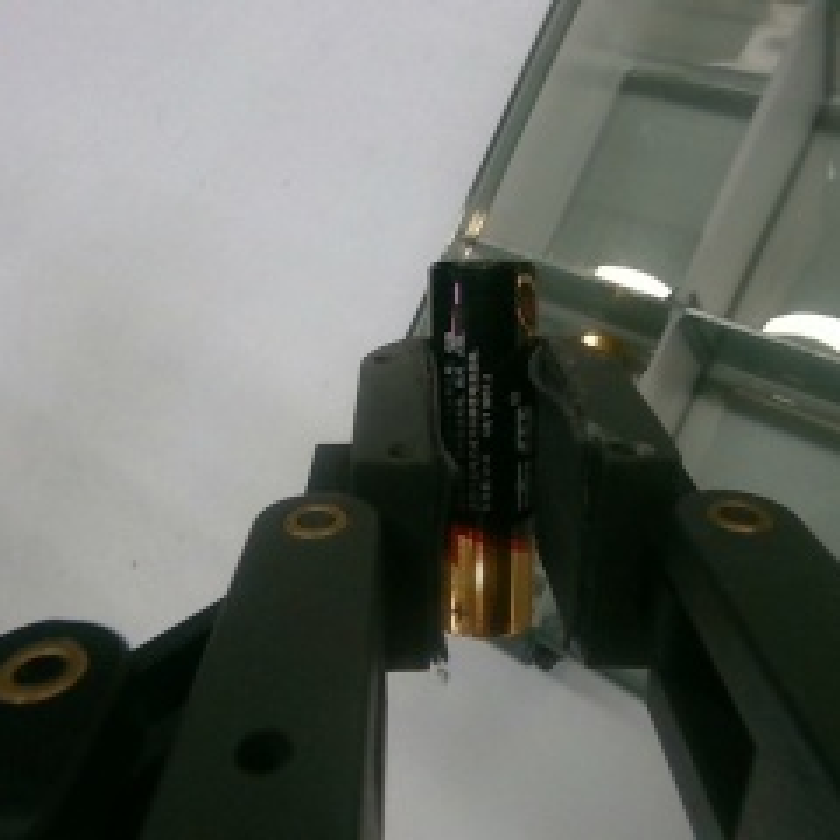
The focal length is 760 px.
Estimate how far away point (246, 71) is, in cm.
25.3
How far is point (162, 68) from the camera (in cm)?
27.2
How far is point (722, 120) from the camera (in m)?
0.180
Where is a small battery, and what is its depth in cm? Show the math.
Pixel: (481, 292)
Edges: (483, 264), (483, 635)
Size in pixels = 635 - 264 = 371 px
True size ~ 4.6 cm
Distance = focal length * true size / size in pixels = 760 * 4.6 / 371 = 9.4 cm
